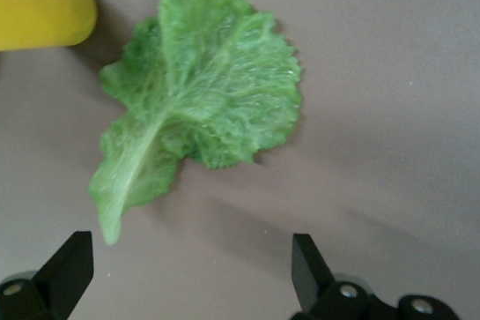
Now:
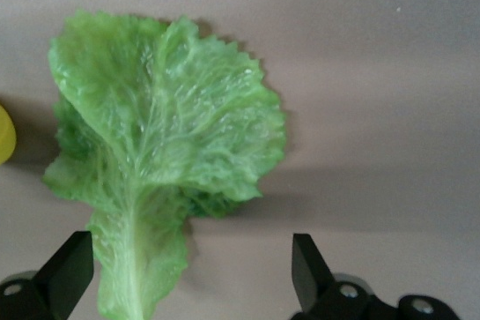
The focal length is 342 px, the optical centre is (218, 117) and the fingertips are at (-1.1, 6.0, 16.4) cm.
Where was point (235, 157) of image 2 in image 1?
[250, 126]
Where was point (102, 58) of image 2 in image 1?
[197, 9]
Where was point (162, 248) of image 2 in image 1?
[157, 168]
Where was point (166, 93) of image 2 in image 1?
[228, 56]
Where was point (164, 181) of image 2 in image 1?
[193, 116]
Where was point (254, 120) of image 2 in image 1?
[276, 108]
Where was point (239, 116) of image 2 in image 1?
[266, 100]
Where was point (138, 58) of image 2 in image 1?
[218, 23]
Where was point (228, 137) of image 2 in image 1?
[252, 110]
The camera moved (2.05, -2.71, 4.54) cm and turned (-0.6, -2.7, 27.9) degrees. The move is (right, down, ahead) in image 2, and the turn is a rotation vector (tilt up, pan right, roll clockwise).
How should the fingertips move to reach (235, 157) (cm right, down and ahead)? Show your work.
Match in image 1: (250, 126)
Lens distortion: small
Corrected for the turn = (250, 126) rotated by (0.6, 2.7, -27.9) degrees = (265, 103)
Parallax in y = 103 - 157 = -54 px
Pixels from centre = 103 - 117 = -14 px
Depth = (focal length * move down - pixels from centre * move ahead) / parallax = (342 * (-2.71) - (-14) * 4.54) / (-54) = (-926.82 - (-63.56)) / (-54) = -863.26 / (-54) = 16.0 cm
Right of the camera = (x - centre x) * depth / focal length = (235 - 218) * 16.0 / 342 = 0.8 cm
Down from the camera = (y - centre y) * depth / focal length = (157 - 117) * 16.0 / 342 = 1.9 cm
Offset = (right, down, depth) - fingertips = (0.8, 1.9, 16.0) - (-1.1, 6.0, 16.4) = (1.9, -4.1, -0.4) cm
If I closed now, would that point be between the fingertips? no
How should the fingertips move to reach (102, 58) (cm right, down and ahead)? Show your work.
Match in image 1: (197, 9)
Lens distortion: small
Corrected for the turn = (197, 9) rotated by (0.6, 2.7, -27.9) degrees = (164, 24)
Parallax in x = 164 - 102 = 62 px
Pixels from centre = 164 - 218 = -54 px
Depth = (focal length * move right - pixels from centre * move ahead) / parallax = (342 * 2.05 - (-54) * 4.54) / 62 = (701.1 - (-245.16)) / 62 = 946.26 / 62 = 15.3 cm
Right of the camera = (x - centre x) * depth / focal length = (102 - 218) * 15.3 / 342 = -5.2 cm
Down from the camera = (y - centre y) * depth / focal length = (58 - 117) * 15.3 / 342 = -2.6 cm
Offset = (right, down, depth) - fingertips = (-5.2, -2.6, 15.3) - (-1.1, 6.0, 16.4) = (-4.1, -8.6, -1.1) cm
If I closed now, would that point be between the fingertips? no
